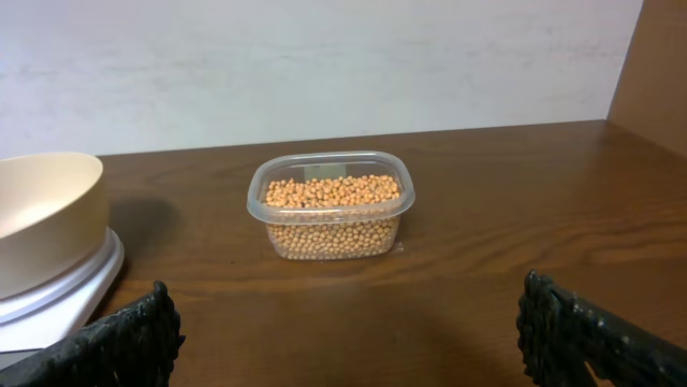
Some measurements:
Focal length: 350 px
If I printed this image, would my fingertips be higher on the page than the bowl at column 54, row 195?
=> No
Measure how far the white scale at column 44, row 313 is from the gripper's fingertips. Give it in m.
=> Around 0.312 m
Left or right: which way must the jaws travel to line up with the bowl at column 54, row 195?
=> Left
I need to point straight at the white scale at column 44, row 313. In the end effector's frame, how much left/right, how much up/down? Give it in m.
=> Left by 0.242 m / down by 0.136 m
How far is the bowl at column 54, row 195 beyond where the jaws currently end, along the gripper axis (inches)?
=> Around 9.9 in
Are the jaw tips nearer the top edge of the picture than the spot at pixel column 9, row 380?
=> Yes
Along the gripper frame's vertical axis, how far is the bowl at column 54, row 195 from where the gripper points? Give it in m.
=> Down by 0.081 m
